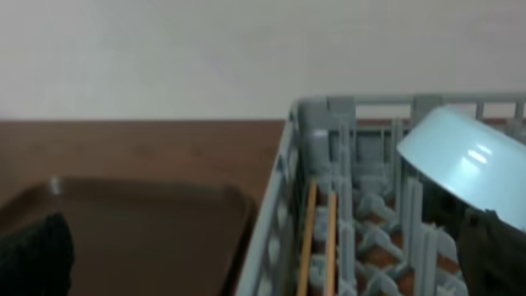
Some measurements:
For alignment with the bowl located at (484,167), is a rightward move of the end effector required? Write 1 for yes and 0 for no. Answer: 1
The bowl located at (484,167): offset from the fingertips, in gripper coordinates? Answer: right: 148 mm, then down: 77 mm, then forward: 145 mm
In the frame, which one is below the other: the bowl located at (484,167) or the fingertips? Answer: the fingertips
